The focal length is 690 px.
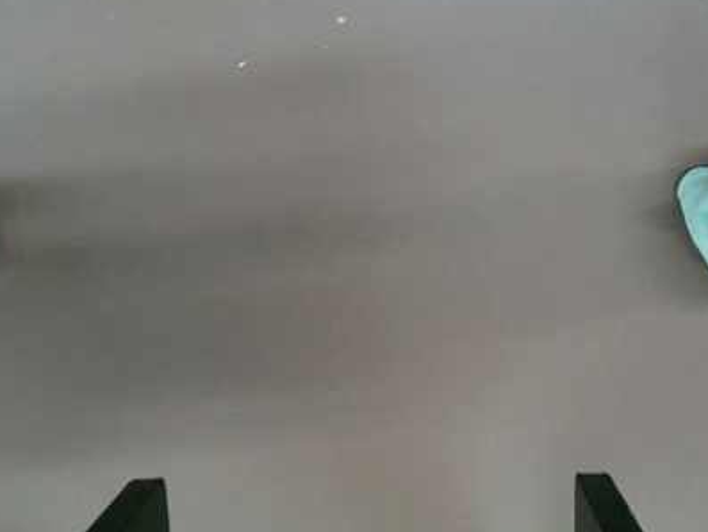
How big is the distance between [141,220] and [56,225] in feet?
0.229

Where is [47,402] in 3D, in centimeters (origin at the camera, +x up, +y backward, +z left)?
(-12.0, -64.3, 27.1)

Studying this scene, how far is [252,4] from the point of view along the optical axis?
0.496m

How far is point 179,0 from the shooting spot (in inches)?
19.66

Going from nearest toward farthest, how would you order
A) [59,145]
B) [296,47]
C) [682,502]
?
[296,47], [59,145], [682,502]

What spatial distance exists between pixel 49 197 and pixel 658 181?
482 millimetres

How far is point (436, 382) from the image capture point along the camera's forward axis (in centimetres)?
60.8

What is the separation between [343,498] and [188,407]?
169mm

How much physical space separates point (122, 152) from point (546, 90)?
0.329 meters

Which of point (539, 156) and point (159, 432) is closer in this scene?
point (539, 156)

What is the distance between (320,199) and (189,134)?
11.0cm

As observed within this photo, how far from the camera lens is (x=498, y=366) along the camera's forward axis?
0.597 m

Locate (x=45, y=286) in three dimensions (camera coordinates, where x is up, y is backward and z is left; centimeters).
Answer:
(-1.6, -59.8, 25.5)

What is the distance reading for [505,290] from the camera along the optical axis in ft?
1.864

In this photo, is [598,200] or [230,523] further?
[230,523]

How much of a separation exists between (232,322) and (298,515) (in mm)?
210

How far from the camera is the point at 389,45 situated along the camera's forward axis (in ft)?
1.638

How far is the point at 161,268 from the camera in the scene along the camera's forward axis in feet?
1.915

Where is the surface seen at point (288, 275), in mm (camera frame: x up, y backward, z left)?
(-8, -578, 53)

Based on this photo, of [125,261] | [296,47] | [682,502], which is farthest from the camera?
[682,502]

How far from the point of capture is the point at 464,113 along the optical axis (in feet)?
1.687

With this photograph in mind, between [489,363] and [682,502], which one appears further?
[682,502]

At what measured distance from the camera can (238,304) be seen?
1.940 feet
